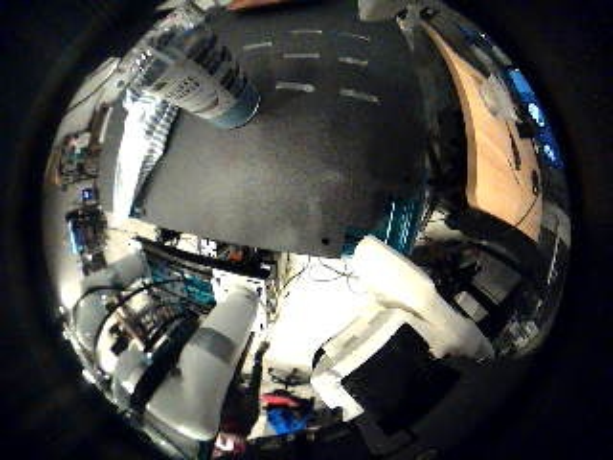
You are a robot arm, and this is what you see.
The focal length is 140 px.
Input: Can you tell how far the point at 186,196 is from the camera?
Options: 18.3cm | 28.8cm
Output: 18.3cm
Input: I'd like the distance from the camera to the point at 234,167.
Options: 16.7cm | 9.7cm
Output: 16.7cm
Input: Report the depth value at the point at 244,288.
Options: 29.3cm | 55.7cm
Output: 29.3cm
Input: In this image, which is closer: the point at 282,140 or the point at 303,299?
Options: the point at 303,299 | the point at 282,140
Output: the point at 282,140
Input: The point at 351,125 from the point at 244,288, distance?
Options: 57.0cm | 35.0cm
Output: 35.0cm
